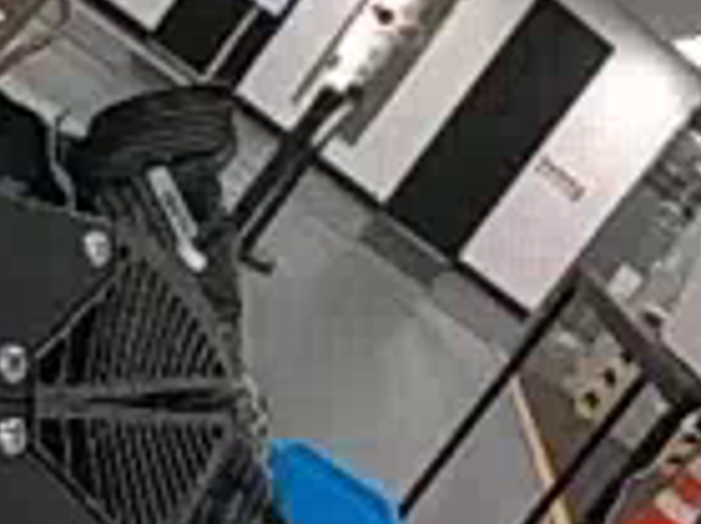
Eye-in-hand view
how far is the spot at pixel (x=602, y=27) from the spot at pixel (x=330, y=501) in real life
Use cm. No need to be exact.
601 centimeters
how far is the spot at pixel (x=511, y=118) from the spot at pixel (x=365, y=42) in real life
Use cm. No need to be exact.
92 centimeters
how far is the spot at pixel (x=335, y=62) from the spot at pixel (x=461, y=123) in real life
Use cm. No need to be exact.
77 centimeters
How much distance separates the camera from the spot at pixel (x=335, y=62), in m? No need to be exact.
6.45 meters
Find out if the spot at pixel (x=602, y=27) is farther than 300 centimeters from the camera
yes
